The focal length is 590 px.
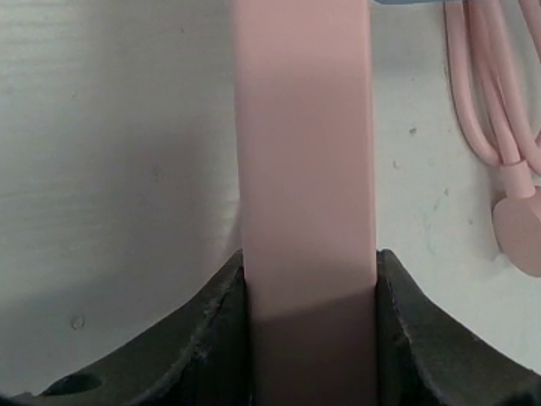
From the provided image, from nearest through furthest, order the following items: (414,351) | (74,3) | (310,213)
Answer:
(414,351) < (310,213) < (74,3)

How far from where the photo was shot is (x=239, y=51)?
0.11 m

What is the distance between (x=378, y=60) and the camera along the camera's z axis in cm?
21.1

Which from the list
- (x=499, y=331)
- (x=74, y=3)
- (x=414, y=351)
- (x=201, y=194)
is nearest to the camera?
(x=414, y=351)

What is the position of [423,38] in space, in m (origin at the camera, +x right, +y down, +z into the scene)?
(0.060, -0.065, 0.220)

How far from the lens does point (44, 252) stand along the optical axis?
0.553 ft

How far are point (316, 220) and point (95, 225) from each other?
0.274ft

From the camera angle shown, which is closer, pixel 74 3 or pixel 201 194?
pixel 74 3

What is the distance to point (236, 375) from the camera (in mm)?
122

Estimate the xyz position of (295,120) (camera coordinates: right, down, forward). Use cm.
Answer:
(0.5, -1.6, 11.0)

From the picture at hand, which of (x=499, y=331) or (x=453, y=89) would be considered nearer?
(x=453, y=89)

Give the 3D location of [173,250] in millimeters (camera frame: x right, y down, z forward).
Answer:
(-29, 14, 185)

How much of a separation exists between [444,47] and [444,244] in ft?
0.27

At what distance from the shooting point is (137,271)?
181 millimetres

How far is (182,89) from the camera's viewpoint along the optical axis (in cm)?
17.9

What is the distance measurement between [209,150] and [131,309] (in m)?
0.05

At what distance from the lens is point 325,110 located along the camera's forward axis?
110mm

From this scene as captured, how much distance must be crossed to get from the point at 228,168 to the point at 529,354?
0.597 ft

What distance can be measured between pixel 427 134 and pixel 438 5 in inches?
2.04

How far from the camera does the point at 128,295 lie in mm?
181

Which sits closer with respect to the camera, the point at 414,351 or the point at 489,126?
the point at 414,351

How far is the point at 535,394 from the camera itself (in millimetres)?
39
